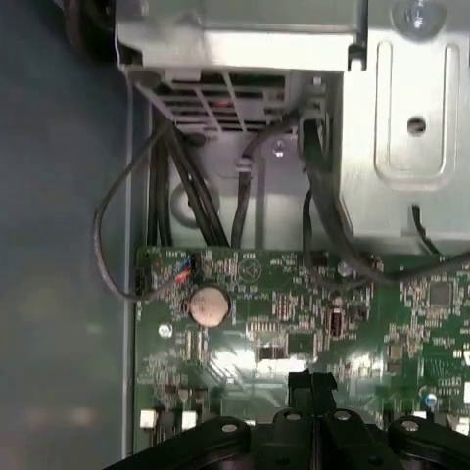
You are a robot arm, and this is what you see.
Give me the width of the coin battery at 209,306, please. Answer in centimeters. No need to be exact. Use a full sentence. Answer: The coin battery at 209,306 is roughly 2 cm across.
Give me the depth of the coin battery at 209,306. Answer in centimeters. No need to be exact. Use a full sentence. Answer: The coin battery at 209,306 appears at a camera distance of 20 cm.
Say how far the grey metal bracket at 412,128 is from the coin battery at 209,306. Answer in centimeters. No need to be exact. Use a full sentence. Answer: The real-world distance between the grey metal bracket at 412,128 and the coin battery at 209,306 is approximately 13 cm.
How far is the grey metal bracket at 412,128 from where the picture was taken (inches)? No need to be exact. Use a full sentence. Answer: Measured from the camera, the grey metal bracket at 412,128 is 5 in away.
